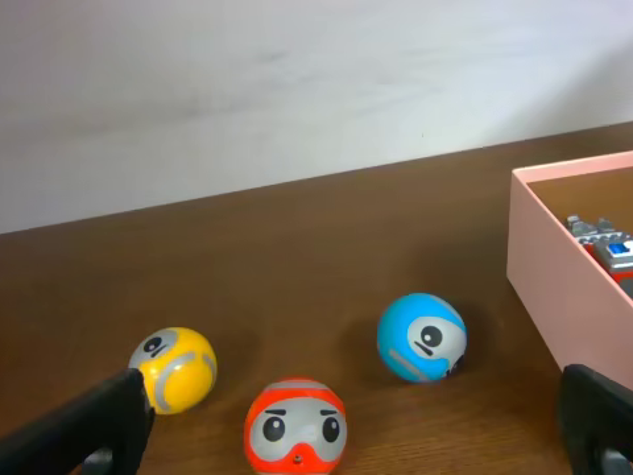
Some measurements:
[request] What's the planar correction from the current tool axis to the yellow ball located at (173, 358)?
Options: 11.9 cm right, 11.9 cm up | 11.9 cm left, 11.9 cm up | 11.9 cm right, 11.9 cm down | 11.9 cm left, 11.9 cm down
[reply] 11.9 cm left, 11.9 cm down
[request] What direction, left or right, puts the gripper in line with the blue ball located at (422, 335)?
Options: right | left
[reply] right
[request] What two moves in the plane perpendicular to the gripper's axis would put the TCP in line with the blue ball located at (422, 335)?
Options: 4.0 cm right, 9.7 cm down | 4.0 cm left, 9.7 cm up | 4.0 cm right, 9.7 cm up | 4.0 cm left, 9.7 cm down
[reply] 4.0 cm right, 9.7 cm down
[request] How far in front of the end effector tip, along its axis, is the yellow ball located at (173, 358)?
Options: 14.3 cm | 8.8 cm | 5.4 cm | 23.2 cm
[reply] 14.3 cm
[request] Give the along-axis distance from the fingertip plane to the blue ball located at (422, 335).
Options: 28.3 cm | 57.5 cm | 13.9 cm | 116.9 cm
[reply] 13.9 cm
